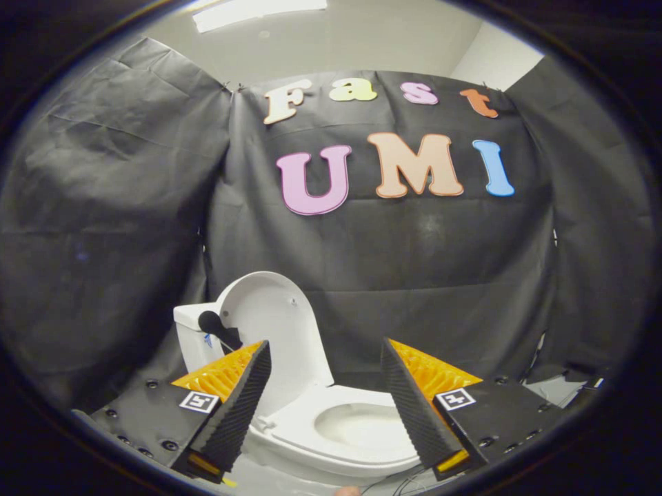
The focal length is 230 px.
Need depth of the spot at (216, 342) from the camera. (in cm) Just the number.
34.0
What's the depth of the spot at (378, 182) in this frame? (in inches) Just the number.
30.2
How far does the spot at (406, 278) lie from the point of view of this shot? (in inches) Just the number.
29.4
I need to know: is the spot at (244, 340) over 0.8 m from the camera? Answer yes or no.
No.
